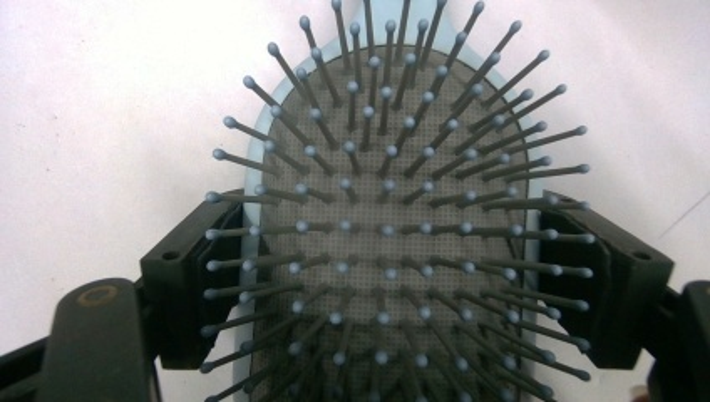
Range to the point at <124, 178>?
A) 5.2 cm
B) 10.4 cm
B) 10.4 cm

What's the 3D distance the point at <531, 25> to the point at <124, 178>?
A) 12.7 cm
B) 51.8 cm
C) 6.3 cm
D) 25.6 cm
A) 12.7 cm

What is the distance between the camera and the point at <642, 97>?
A) 10.6 cm
B) 21.0 cm
C) 41.6 cm
A) 10.6 cm

Give me the depth of the point at <531, 81>.
A) 10.6 cm
B) 22.2 cm
C) 46.4 cm
D) 97.0 cm
A) 10.6 cm

Is the point at <531, 25> out past 6 cm from the camera?
A) No
B) Yes
B) Yes

Depth estimate for the point at <20, 175>, please.
A) 10.4 cm
B) 5.5 cm
A) 10.4 cm

